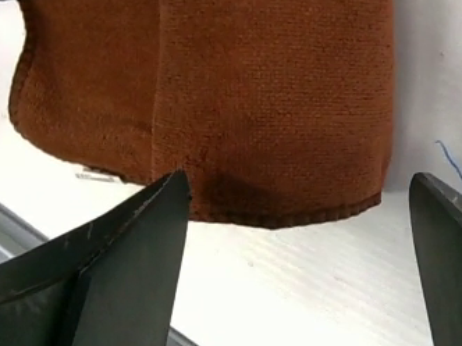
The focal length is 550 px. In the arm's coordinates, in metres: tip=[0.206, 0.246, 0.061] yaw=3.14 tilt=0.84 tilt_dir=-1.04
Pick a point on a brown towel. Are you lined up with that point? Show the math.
Brown towel: at (262, 96)
Spot straight below the gripper: (318, 175)
Offset right in the picture ≈ -0.013 m
Offset up in the picture ≈ 0.024 m
Picture right, in the arm's axes = (cos(yaw), sin(yaw)) = (cos(3.14), sin(3.14)) = (-1.000, 0.002)
Picture up, in the arm's axes = (-sin(yaw), cos(yaw)) = (-0.002, -1.000)
Move = offset right × picture right + offset up × picture up = -0.013 × (-1.000, 0.002) + 0.024 × (-0.002, -1.000) = (0.013, -0.024) m
Goal = tip + move = (0.206, 0.246) + (0.013, -0.024) = (0.219, 0.222) m
Distance to move = √(0.013² + (-0.024)²) = 0.027 m
Lined up (within 0.02 m)? 0.027 ≥ 0.02, so no
